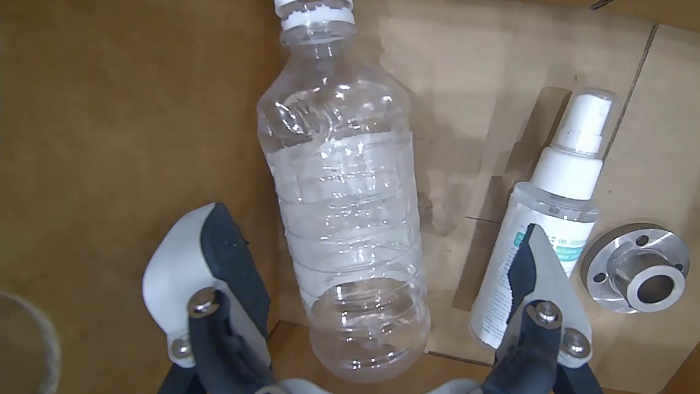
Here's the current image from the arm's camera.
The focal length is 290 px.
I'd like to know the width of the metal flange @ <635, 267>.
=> About 5.9 cm
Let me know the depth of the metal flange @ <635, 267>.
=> About 15.5 cm
